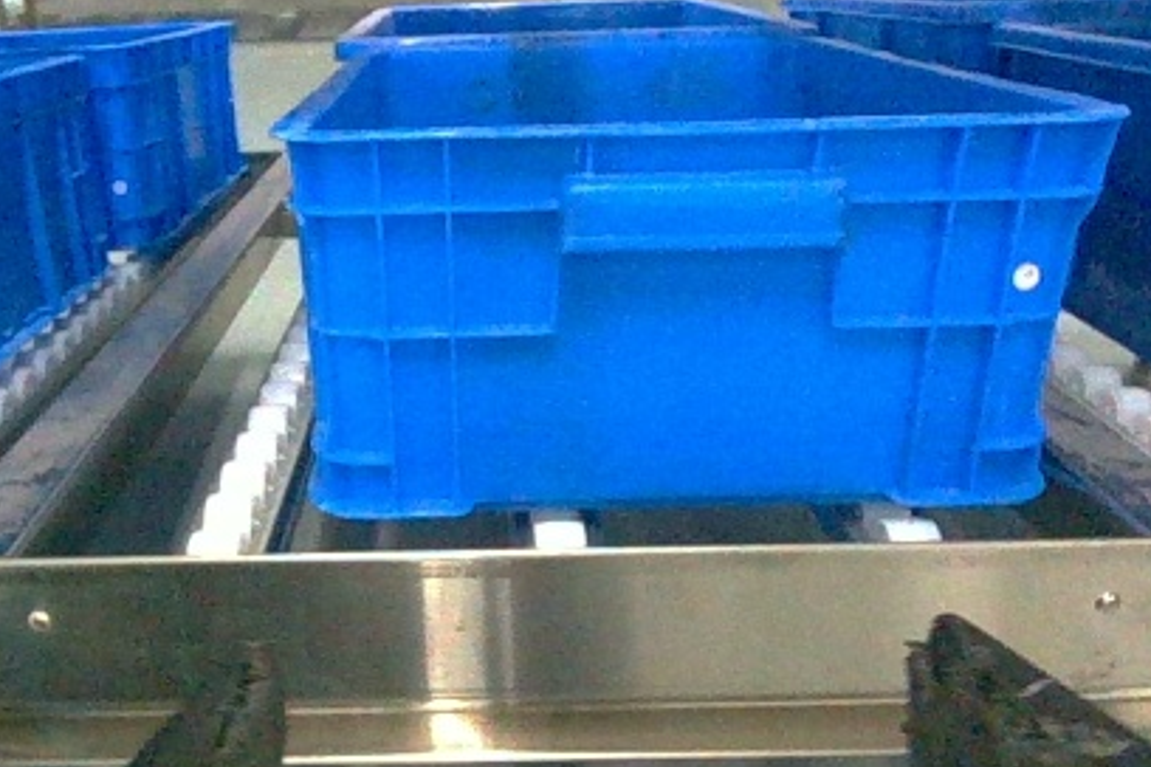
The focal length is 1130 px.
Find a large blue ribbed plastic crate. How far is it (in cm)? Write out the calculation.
Position in the image: (732, 260)
Endpoints: (306, 280), (1068, 261)
Size in pixels = sqrt((1068 - 306)^2 + (280 - 261)^2) = 762 px
Actual size ≈ 29.5 cm
Depth = focal length * actual size / size in pixels = 1130 * 29.5 / 762 = 43.7 cm
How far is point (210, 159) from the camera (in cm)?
110.9
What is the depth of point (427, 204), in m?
0.418
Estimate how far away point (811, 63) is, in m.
0.753
